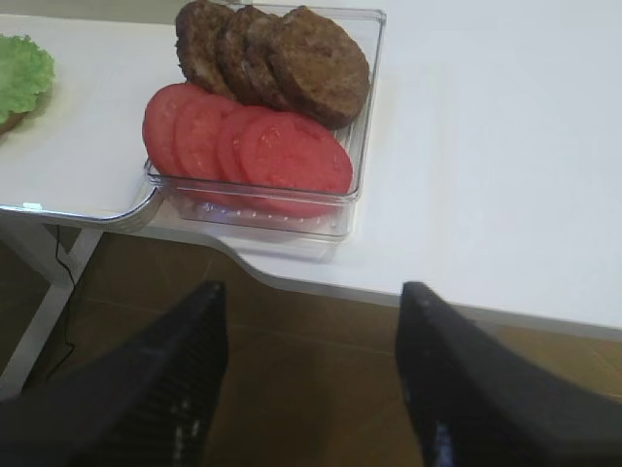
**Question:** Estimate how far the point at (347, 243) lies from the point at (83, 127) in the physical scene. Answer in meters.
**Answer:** 0.237 metres

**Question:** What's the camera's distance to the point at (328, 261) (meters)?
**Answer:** 0.304 metres

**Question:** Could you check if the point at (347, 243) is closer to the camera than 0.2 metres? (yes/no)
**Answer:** No

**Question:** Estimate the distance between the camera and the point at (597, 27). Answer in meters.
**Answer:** 0.427 metres

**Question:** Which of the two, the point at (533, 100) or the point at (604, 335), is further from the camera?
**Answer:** The point at (533, 100)

